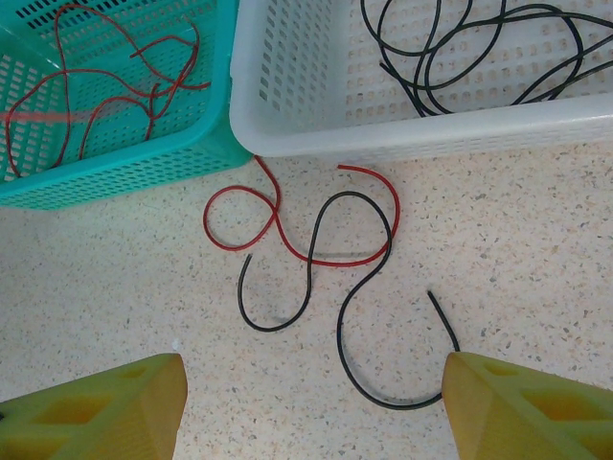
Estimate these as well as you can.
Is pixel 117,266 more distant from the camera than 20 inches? Nope
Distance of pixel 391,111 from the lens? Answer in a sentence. Pixel 391,111 lies at roughly 12.2 inches from the camera.
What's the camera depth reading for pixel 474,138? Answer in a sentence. Looking through the camera, pixel 474,138 is about 7.2 inches away.
